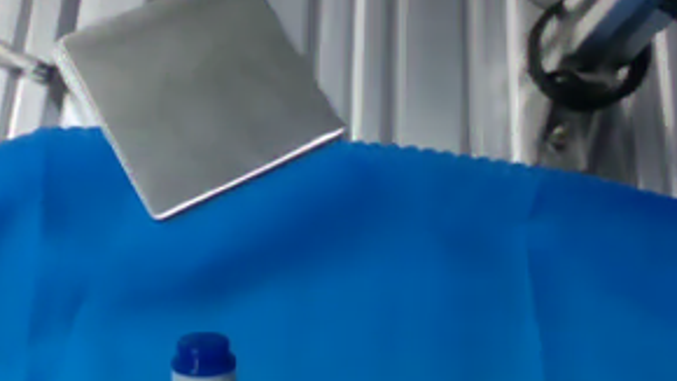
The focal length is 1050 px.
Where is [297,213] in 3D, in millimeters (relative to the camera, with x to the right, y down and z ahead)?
(-18, 10, 470)

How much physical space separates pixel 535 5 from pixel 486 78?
5.4cm

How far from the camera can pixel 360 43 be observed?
0.521 meters

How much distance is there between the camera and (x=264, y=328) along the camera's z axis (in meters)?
0.449

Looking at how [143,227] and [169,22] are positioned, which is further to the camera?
[169,22]

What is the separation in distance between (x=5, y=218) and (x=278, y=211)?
119 mm

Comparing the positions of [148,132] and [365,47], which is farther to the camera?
[365,47]

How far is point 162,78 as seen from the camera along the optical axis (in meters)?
0.472

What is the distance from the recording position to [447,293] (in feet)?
1.564

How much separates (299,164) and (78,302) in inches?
4.59

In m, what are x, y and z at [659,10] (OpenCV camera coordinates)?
(0.130, -0.074, 0.447)

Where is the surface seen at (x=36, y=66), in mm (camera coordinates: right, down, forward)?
(-138, -56, 469)

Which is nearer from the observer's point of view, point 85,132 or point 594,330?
point 85,132

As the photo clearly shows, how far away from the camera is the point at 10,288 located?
423mm

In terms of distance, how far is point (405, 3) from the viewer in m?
0.537

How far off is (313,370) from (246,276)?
0.049 m

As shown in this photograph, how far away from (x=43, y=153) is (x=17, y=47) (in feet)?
0.206

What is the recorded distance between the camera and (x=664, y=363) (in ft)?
1.605

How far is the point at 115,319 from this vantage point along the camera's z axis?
43.3cm

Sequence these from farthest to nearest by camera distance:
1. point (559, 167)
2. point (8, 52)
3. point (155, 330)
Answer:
point (559, 167), point (8, 52), point (155, 330)

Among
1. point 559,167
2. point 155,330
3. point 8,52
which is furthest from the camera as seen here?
point 559,167

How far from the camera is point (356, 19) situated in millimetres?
528

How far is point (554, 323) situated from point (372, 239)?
88 mm
